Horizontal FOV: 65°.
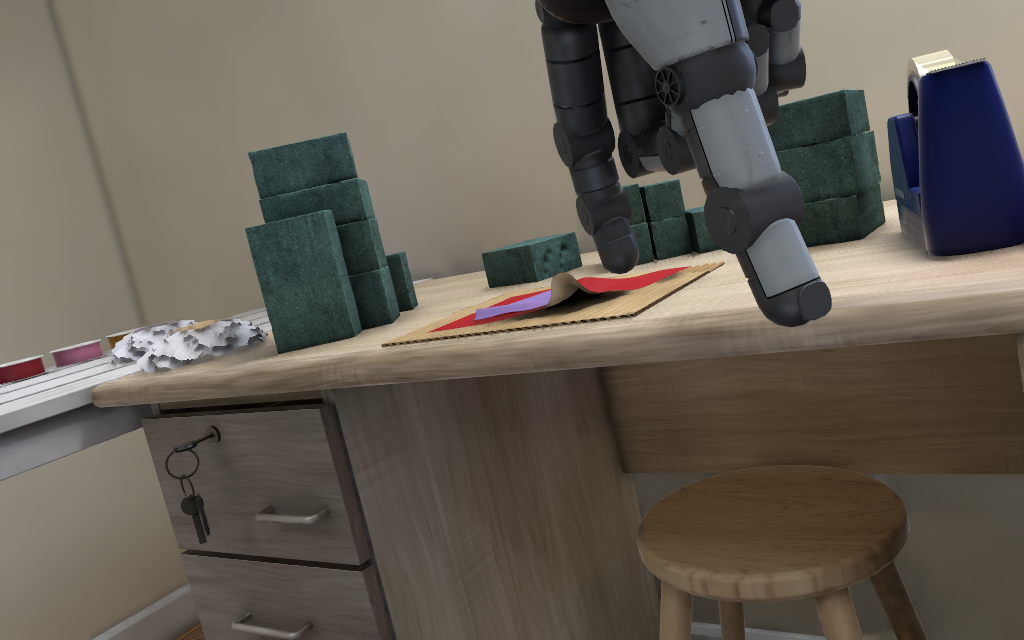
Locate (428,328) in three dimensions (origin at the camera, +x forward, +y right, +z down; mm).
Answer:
(746, -77, 8)

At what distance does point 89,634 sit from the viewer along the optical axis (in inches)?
72.28

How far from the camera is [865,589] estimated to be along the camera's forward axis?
1.193 meters

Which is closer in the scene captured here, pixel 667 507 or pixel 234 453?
pixel 234 453

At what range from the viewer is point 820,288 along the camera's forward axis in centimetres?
33.0

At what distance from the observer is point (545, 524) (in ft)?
3.388

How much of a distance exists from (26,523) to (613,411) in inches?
53.41

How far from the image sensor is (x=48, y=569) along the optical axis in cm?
177.9

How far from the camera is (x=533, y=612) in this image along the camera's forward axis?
99.1 cm

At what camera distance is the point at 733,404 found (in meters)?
1.096

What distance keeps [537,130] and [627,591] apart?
72.5cm

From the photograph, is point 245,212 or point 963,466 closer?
point 963,466

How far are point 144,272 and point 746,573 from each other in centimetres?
166.7

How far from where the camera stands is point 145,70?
178.7 centimetres

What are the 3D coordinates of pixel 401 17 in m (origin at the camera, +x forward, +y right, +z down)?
(1.392, -0.190, -0.520)

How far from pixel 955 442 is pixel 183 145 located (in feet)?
5.191

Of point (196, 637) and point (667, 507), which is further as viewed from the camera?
point (196, 637)

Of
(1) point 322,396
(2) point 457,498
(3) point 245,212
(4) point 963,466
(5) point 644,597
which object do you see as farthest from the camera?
(3) point 245,212

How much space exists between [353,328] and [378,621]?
288 mm

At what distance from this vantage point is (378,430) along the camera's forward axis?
806mm

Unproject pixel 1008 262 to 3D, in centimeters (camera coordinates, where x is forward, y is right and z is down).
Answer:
(47.4, 29.1, -3.4)

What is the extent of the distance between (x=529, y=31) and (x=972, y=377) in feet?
2.615

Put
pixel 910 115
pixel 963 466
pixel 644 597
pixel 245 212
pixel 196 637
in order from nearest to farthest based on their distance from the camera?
pixel 910 115 → pixel 963 466 → pixel 644 597 → pixel 245 212 → pixel 196 637
